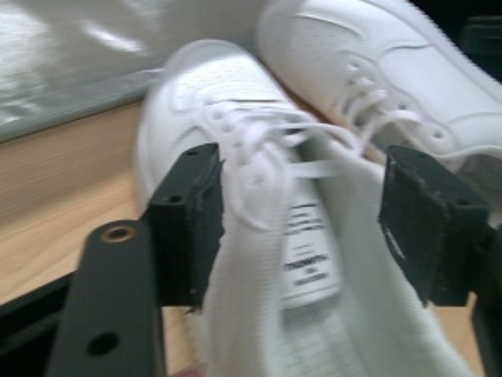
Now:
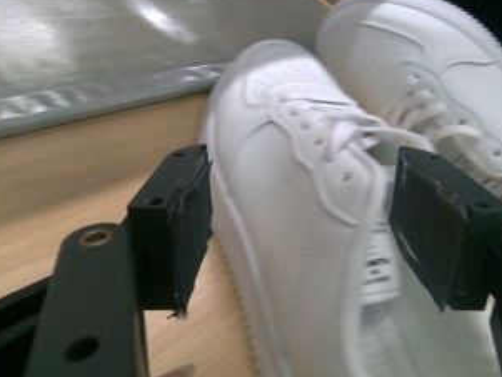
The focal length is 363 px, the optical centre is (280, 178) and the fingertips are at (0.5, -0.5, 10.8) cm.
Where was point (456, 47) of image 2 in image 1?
[391, 32]
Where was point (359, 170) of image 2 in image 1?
[269, 172]
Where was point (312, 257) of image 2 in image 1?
[230, 266]
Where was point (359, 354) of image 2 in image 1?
[280, 361]
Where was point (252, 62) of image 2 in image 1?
[182, 66]
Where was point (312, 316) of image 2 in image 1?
[234, 327]
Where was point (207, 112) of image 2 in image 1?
[140, 121]
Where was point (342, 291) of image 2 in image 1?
[256, 299]
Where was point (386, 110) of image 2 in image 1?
[329, 101]
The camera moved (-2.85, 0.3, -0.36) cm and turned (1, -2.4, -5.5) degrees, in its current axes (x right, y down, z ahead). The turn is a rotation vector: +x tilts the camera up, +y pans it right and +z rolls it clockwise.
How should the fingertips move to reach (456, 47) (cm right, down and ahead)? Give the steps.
In image 1: (391, 32)
Lens distortion: small
With the camera's turn undone = (391, 32) rotated by (-1, 2.4, 5.5) degrees = (420, 49)
Disparity in x = 420 − 456 = -36 px
Pixels from centre = 420 − 280 = 140 px
Depth = (focal length × move right − pixels from centre × move ahead) / disparity = (363 × (-2.85) − 140 × (-0.36)) / (-36) = (-1034.55 − (-50.4)) / (-36) = -984.15 / (-36) = 27.3 cm
Right of the camera = (x − centre x) × depth / focal length = (456 − 280) × 27.3 / 363 = 13.2 cm
Down from the camera = (y − centre y) × depth / focal length = (47 − 178) × 27.3 / 363 = -9.9 cm
From the fingertips = (right, down, depth) − fingertips = (13.2, -9.9, 27.3) − (0.5, -0.5, 10.8) = (12.7, -9.4, 16.5) cm
Between the fingers? no
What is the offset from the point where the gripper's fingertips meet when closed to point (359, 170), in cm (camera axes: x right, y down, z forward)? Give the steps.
In image 1: (269, 172)
Lens distortion: small
With the camera's turn undone = (269, 172) rotated by (-1, 2.4, 5.5) degrees = (285, 178)
Disparity in x = 285 − 359 = -74 px
Pixels from centre = 285 − 280 = 5 px
Depth = (focal length × move right − pixels from centre × move ahead) / disparity = (363 × (-2.85) − 5 × (-0.36)) / (-74) = (-1034.55 − (-1.8)) / (-74) = -1032.75 / (-74) = 14.0 cm
Right of the camera = (x − centre x) × depth / focal length = (359 − 280) × 14.0 / 363 = 3.0 cm
Down from the camera = (y − centre y) × depth / focal length = (170 − 178) × 14.0 / 363 = -0.3 cm
From the fingertips = (right, down, depth) − fingertips = (3.0, -0.3, 14.0) − (0.5, -0.5, 10.8) = (2.5, 0.2, 3.2) cm
Between the fingers? no
